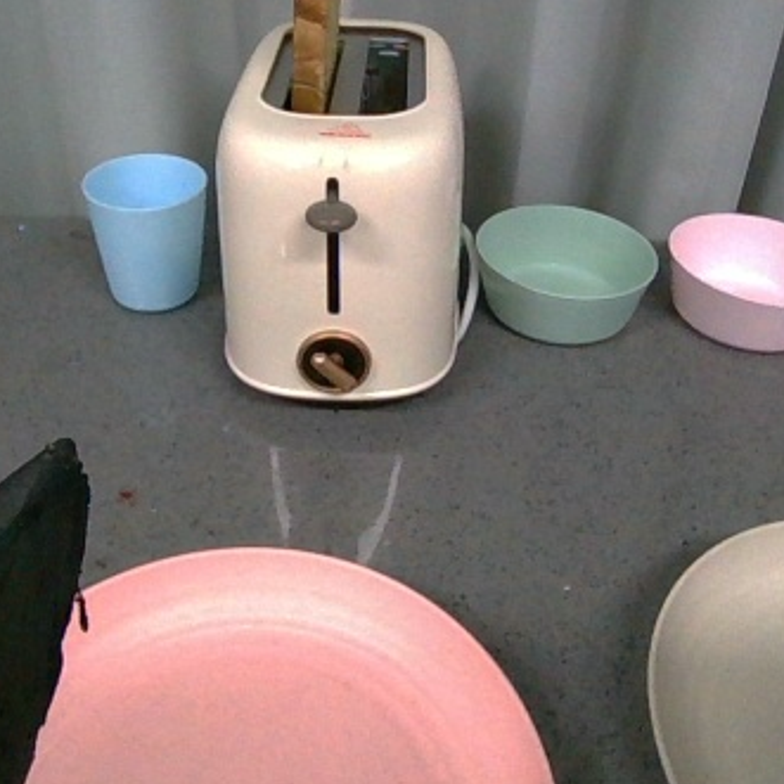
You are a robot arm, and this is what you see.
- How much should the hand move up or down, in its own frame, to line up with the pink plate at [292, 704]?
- down by 0.278 m
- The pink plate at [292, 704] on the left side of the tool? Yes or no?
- yes
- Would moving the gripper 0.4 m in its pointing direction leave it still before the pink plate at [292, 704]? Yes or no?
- no
